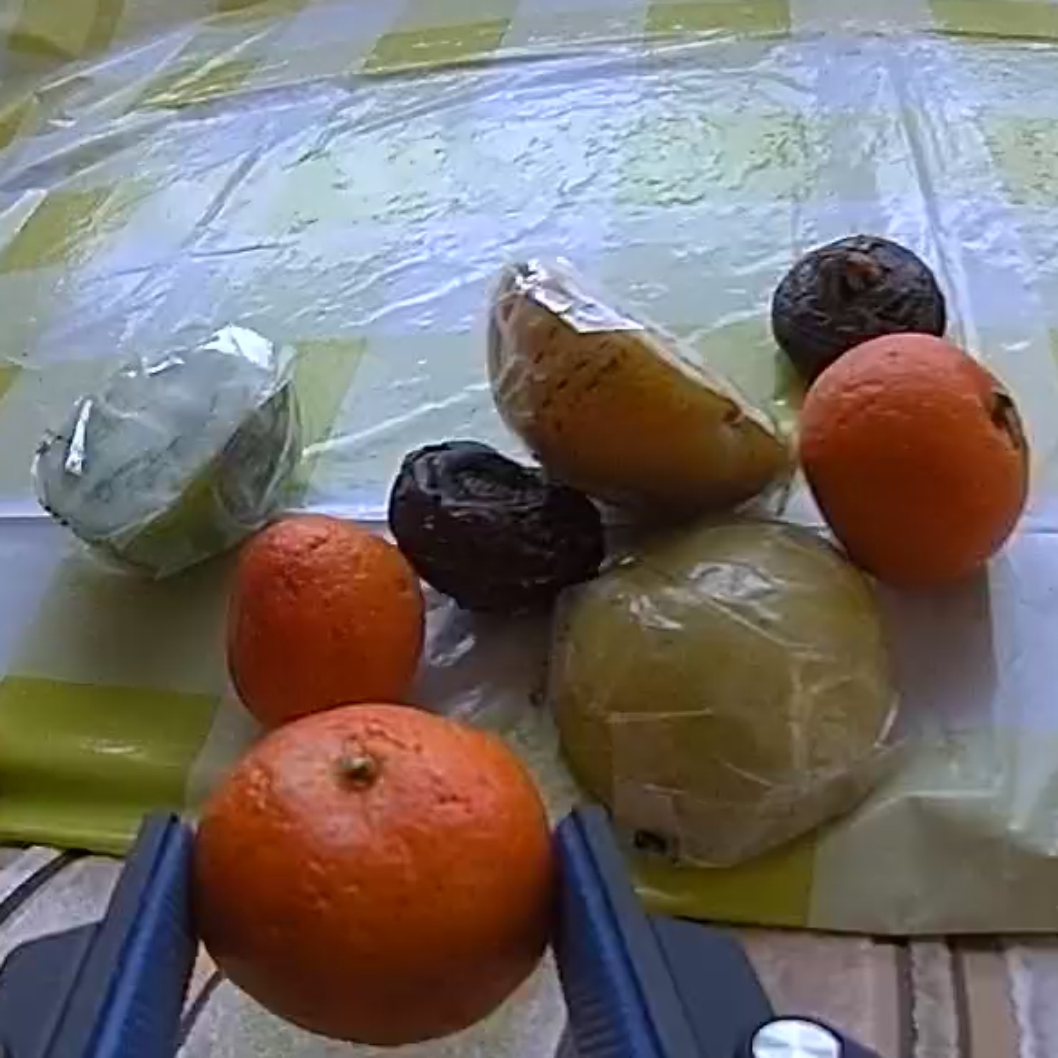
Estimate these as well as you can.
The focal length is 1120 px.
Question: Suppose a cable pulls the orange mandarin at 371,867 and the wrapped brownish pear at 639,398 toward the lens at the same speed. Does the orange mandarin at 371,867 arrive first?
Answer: yes

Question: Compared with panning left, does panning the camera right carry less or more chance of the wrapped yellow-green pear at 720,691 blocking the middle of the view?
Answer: more

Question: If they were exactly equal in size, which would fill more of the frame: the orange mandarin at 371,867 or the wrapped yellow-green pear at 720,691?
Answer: the orange mandarin

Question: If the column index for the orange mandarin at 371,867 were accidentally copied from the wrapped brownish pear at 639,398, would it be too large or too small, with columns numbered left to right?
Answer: too large

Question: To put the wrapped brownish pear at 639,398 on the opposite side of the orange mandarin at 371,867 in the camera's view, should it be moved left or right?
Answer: left

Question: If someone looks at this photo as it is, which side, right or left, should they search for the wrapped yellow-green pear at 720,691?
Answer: right

